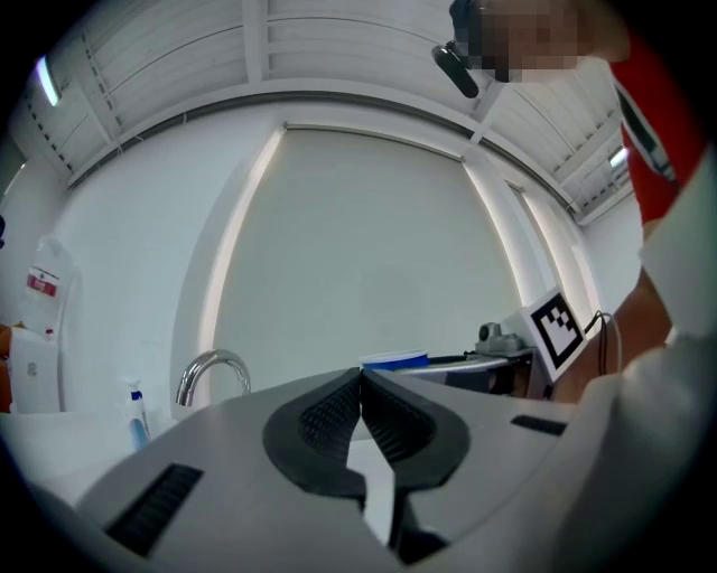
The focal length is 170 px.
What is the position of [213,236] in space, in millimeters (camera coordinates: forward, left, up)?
(473, 513, 173)

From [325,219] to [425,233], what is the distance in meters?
0.48

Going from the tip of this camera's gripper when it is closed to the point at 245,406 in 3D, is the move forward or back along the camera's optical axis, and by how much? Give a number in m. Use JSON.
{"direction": "back", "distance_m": 0.053}

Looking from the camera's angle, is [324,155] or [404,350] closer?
[404,350]

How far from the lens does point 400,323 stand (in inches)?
23.58

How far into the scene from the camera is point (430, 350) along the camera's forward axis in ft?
1.91

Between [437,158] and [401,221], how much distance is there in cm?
93.5

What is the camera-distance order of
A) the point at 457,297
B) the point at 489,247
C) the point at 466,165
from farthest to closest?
the point at 466,165, the point at 489,247, the point at 457,297

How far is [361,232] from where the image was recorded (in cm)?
70.5

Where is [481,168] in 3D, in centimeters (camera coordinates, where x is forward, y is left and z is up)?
(104.2, -99.3, 96.4)

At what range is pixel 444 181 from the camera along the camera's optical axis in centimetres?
100.3

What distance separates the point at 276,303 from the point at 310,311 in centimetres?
12.4

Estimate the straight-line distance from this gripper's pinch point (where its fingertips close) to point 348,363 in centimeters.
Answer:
45.8

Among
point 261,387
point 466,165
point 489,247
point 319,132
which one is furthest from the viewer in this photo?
point 466,165

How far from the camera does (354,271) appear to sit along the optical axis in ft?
2.09

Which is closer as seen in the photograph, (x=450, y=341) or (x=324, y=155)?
(x=450, y=341)

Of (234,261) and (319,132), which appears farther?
(319,132)

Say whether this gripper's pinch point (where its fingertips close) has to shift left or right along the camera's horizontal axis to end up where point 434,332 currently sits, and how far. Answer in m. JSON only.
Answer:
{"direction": "right", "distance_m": 0.279}

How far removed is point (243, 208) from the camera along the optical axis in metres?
0.63

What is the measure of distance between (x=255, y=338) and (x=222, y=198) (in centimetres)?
52.8

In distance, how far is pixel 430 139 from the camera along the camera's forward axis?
1081 mm

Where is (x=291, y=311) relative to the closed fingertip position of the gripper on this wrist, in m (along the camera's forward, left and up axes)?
(0.434, 0.236, -0.034)

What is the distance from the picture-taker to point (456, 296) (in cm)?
69.1

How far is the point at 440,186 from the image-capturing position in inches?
38.20

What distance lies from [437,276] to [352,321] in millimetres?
422

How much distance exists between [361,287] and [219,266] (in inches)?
21.08

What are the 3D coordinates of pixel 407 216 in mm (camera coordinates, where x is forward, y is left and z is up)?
(793, -237, 347)
